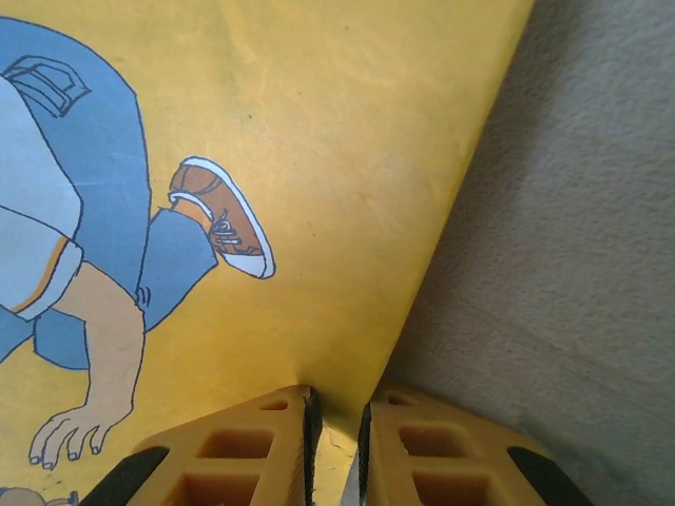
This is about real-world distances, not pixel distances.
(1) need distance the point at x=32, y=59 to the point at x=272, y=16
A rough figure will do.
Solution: 55 millimetres
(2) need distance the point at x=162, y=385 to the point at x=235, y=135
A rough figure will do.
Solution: 67 millimetres
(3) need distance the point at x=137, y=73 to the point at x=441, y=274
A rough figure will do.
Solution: 66 millimetres
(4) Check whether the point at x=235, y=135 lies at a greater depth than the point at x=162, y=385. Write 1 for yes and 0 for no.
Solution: 0
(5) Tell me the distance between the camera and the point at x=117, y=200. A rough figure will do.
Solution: 88 millimetres
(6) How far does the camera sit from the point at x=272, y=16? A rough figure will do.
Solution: 63 millimetres
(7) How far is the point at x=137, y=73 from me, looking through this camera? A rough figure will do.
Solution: 76 millimetres
